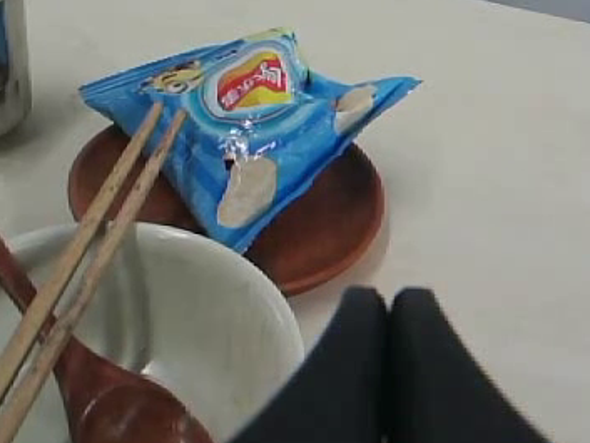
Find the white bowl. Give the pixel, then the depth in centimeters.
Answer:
(193, 326), 32.8 centimeters

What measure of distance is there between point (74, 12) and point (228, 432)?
0.35 m

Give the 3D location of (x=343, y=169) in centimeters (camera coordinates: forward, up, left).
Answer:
(43.5, 2.7, -2.6)

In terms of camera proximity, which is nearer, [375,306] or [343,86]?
[375,306]

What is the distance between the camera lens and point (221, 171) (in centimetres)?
37.4

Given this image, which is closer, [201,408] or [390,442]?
[390,442]

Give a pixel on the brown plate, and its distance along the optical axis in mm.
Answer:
(310, 211), 411 mm

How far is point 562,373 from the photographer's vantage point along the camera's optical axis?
36.3cm

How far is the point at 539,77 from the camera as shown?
0.56 metres

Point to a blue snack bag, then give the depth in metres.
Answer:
(248, 116), 0.382 metres

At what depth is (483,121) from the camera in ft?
1.68

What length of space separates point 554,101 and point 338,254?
0.24m

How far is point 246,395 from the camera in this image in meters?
0.31

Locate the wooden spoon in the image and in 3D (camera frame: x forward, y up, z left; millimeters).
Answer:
(19, 293), at (278, -22, 88)

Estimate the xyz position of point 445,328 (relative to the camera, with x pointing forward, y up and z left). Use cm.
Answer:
(10.1, -1.3, -1.8)

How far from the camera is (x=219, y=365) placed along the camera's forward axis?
321mm

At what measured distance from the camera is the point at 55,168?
0.43 m

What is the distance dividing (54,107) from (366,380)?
415 mm

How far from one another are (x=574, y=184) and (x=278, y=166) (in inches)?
7.68

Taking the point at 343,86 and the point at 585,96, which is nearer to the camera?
the point at 343,86

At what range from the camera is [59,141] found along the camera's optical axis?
451 millimetres
